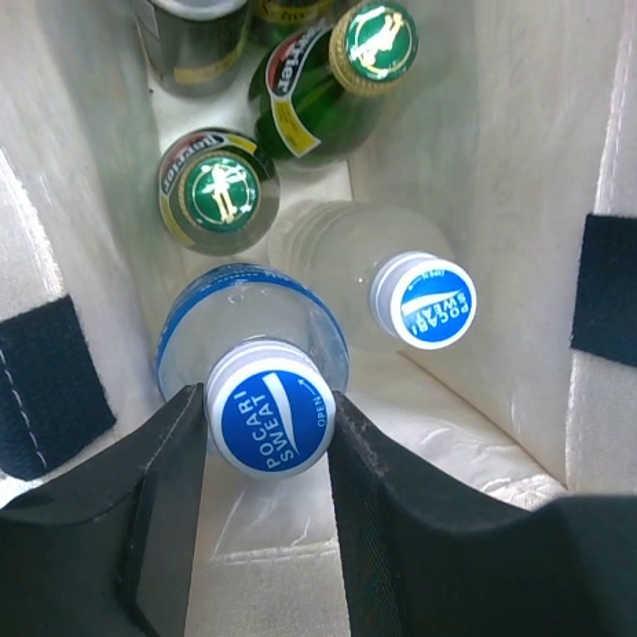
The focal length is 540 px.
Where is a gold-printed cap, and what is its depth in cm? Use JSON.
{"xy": [372, 48], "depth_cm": 17.3}
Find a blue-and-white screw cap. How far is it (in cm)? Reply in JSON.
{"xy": [268, 395], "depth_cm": 12.4}
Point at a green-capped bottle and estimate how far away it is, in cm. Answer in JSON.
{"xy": [317, 90], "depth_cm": 21.9}
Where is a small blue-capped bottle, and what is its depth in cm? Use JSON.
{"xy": [244, 319], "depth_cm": 16.1}
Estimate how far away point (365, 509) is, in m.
0.084
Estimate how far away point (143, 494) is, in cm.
8.0
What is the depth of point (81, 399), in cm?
12.9
